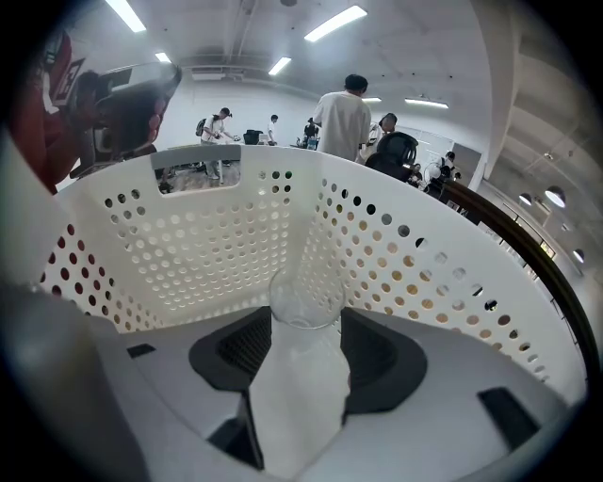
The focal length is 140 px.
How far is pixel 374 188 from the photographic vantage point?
108 millimetres

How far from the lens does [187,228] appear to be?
0.123m

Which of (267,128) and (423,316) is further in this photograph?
(267,128)

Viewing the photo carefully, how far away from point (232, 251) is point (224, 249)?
1.0 cm

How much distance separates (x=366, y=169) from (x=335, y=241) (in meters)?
0.079

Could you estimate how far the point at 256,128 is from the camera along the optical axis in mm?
4219

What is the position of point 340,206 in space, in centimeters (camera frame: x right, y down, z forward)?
(3.6, -3.8, 14.8)

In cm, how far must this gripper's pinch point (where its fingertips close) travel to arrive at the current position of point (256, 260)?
11.8

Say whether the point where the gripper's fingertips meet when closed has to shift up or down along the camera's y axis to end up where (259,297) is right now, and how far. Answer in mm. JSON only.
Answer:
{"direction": "down", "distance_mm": 46}

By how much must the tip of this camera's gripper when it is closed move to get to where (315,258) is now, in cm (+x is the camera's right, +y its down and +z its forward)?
(1.8, -3.0, 9.1)

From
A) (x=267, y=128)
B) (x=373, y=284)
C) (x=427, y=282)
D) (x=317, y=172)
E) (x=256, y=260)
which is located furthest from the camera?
(x=267, y=128)

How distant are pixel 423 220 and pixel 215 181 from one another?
13.502 ft

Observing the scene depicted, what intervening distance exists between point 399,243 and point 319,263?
0.108 metres

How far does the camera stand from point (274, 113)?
4090 millimetres

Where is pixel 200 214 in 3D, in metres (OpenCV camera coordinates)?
(-0.108, -0.028, 0.125)

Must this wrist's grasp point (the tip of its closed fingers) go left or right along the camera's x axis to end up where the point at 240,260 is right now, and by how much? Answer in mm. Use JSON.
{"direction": "left", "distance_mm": 84}

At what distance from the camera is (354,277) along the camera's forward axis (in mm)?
143

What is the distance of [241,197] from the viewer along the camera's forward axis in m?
0.141

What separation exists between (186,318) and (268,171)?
0.263 meters

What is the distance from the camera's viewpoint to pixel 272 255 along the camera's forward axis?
0.212m

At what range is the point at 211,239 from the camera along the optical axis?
146 mm

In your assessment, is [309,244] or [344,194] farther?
[309,244]

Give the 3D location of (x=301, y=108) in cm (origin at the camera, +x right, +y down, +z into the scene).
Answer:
(-22.3, -506.1, 426.0)

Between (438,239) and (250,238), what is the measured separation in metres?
0.188

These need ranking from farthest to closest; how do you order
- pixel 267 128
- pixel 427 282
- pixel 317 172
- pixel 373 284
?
1. pixel 267 128
2. pixel 317 172
3. pixel 373 284
4. pixel 427 282

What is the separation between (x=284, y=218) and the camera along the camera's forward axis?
18.6cm

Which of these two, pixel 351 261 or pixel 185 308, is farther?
pixel 185 308
